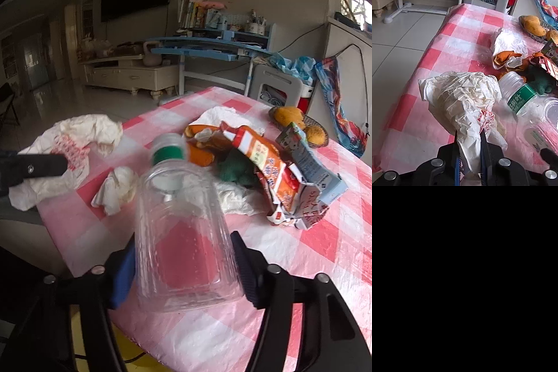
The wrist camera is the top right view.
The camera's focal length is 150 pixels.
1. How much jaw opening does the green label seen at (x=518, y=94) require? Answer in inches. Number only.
0.7
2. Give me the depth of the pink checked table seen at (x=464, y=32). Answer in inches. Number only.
12.7
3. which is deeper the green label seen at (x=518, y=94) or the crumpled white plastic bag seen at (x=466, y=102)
green label
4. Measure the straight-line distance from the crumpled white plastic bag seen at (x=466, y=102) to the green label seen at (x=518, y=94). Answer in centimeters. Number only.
9.3
